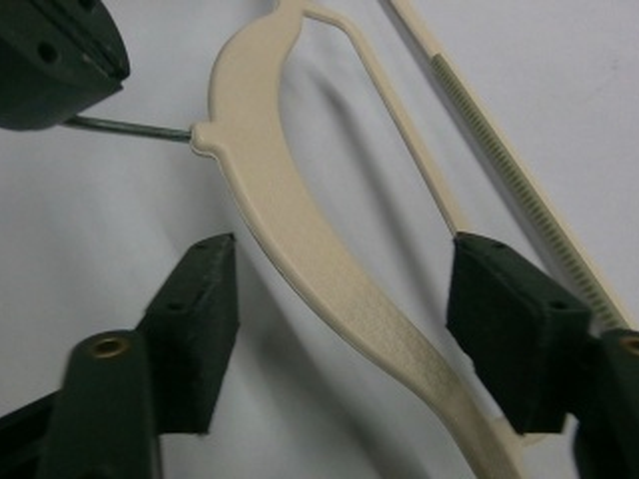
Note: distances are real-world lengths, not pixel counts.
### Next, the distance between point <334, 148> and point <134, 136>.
Close to 72 millimeters.

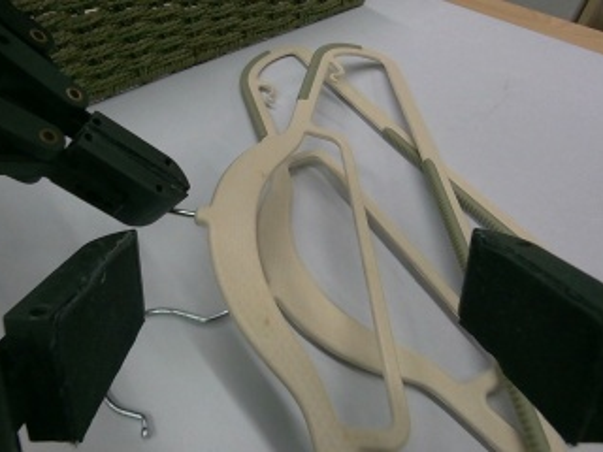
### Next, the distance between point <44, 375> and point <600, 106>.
Close to 351 millimeters.

